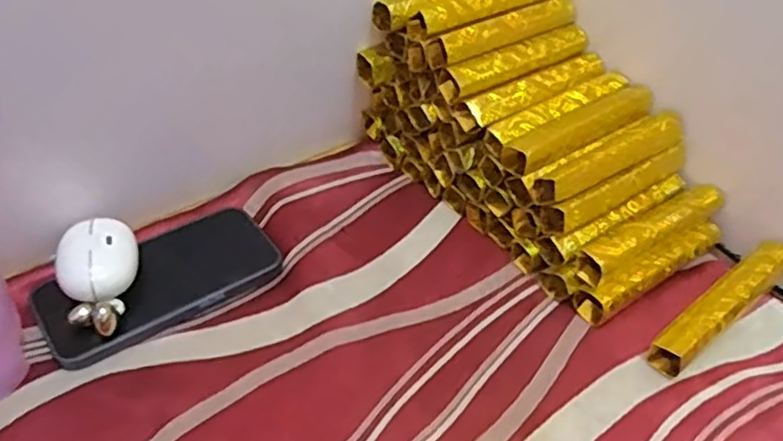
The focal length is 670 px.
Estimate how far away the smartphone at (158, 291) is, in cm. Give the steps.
Edge pixels: (43, 334), (267, 235)
Physical span parallel to the image plane: about 15.9 cm
Span in pixels = sqrt((267 - 43)^2 + (334 - 235)^2) = 245 px
Depth = focal length * physical span / span in pixels = 670 * 15.9 / 245 = 43.5 cm
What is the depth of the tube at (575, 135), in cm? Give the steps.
Edge pixels: (502, 165), (650, 92)
Physical span parallel to the image plane: about 11.7 cm
Span in pixels = sqrt((650 - 502)^2 + (165 - 92)^2) = 165 px
Depth = focal length * physical span / span in pixels = 670 * 11.7 / 165 = 47.5 cm
